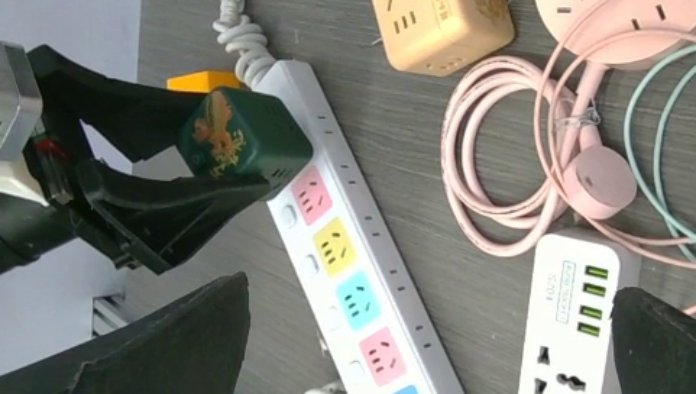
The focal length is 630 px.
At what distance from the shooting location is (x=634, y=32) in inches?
11.17

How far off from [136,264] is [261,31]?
0.757 feet

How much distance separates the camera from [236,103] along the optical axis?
15.79 inches

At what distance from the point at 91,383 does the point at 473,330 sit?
13.36 inches

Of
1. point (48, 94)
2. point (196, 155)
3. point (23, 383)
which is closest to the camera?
point (23, 383)

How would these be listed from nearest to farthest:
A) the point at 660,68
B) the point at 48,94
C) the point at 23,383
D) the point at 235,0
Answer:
the point at 23,383 < the point at 660,68 < the point at 48,94 < the point at 235,0

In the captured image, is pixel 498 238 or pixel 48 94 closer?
pixel 48 94

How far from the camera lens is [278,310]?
1.798ft

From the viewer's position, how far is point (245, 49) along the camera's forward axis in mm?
518

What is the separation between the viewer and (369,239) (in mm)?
431

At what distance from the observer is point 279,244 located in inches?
21.29

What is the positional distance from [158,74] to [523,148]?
0.420 m

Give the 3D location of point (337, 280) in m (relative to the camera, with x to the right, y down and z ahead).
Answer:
(-0.006, 0.059, 0.448)

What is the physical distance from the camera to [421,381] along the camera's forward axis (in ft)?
1.304

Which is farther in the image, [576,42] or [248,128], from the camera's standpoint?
[248,128]

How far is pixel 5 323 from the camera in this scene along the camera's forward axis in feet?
2.435

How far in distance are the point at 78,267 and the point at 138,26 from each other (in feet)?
0.942

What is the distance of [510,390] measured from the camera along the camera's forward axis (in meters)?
0.384

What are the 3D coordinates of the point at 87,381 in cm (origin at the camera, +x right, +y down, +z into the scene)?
(-3.5, 2.5, 9.0)

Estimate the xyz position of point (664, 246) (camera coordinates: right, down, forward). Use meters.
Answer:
(0.166, 0.026, 0.308)

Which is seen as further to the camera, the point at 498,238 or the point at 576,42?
the point at 498,238

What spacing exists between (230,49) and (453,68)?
210 mm

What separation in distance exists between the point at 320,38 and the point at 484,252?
21.1 centimetres
